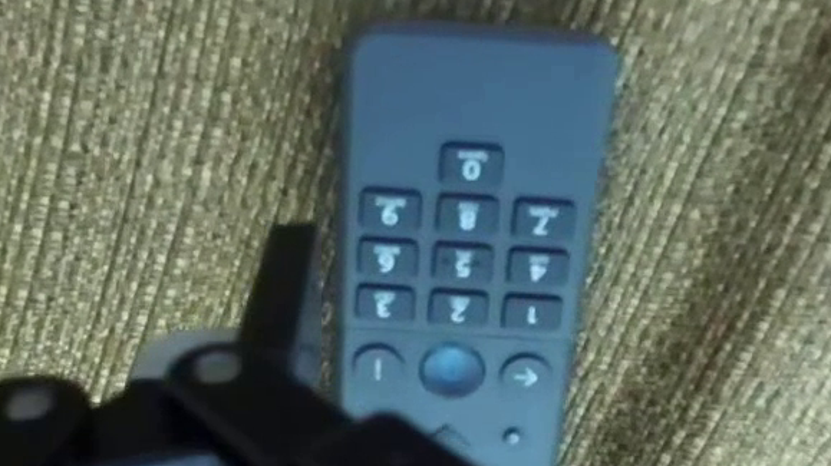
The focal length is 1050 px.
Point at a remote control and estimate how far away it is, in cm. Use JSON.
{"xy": [477, 105], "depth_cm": 17.7}
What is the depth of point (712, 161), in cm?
19.8
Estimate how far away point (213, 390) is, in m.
0.111
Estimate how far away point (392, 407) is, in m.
0.202
